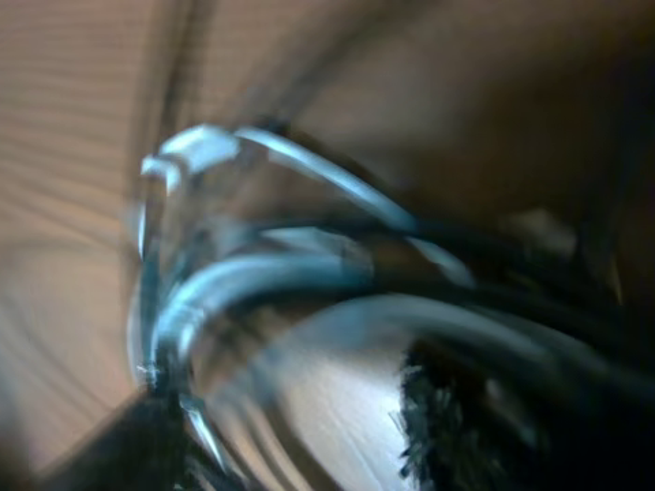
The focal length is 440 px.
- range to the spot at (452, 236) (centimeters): 8.3
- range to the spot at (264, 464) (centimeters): 13.0
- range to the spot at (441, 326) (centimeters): 8.9
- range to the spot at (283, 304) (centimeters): 10.8
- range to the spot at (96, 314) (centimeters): 15.9
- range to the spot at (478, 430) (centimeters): 6.6
